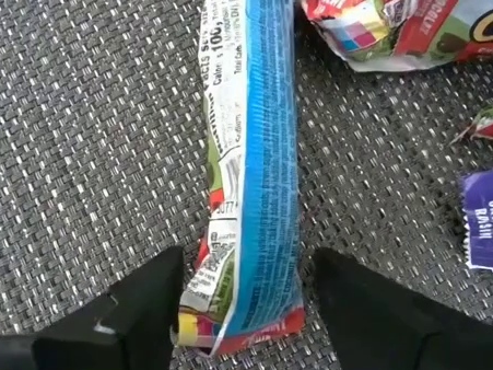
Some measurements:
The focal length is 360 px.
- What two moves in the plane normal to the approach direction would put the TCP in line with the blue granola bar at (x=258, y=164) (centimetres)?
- Correction is 0.0 centimetres right and 3.4 centimetres up.
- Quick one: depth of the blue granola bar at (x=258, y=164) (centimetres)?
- Estimated at 8.7 centimetres.
